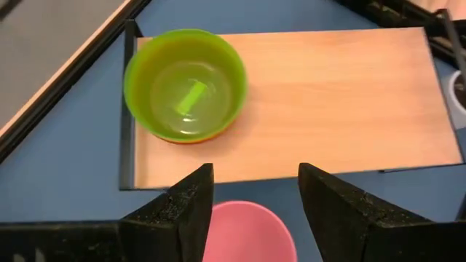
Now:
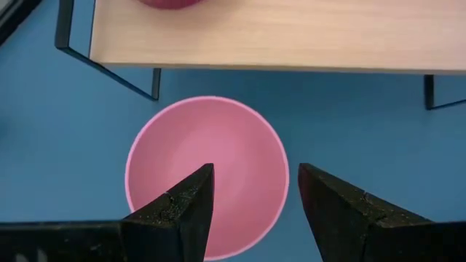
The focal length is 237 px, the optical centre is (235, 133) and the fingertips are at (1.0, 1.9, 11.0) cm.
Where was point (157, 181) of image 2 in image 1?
out of view
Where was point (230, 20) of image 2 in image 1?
[240, 146]
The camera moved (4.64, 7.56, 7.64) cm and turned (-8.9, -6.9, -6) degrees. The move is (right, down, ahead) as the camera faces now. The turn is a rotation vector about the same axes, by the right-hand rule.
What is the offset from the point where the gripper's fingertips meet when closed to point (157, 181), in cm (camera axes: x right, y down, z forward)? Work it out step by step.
Same point in image 1: out of view, so can't triangulate
Depth by eye ~ 26.4 cm
Right of the camera = (x - centre x) * depth / focal length = (157 - 235) * 26.4 / 237 = -8.7 cm
Down from the camera = (y - centre y) * depth / focal length = (181 - 133) * 26.4 / 237 = 5.3 cm
From the fingertips = (right, down, depth) - fingertips = (-8.7, 5.3, 26.4) - (1.0, 1.9, 11.0) = (-9.7, 3.4, 15.4) cm
Between the fingers? no
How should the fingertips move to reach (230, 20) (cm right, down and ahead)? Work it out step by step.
Same point in image 1: (240, 146)
Lens distortion: small
With the camera's turn undone = (240, 146) rotated by (8.9, 6.9, 6) degrees = (269, 111)
Shift in y = 111 - 20 = 91 px
Pixels from centre = 111 - 133 = -22 px
Depth = (focal length * move down - pixels from centre * move ahead) / shift = (237 * 7.56 - (-22) * 7.64) / 91 = (1791.72 - (-168.08)) / 91 = 1959.8 / 91 = 21.5 cm
Right of the camera ~ -0.4 cm
Down from the camera ~ -10.4 cm
From the fingertips = (right, down, depth) - fingertips = (-0.4, -10.4, 21.5) - (1.0, 1.9, 11.0) = (-1.4, -12.3, 10.5) cm
Between the fingers? no
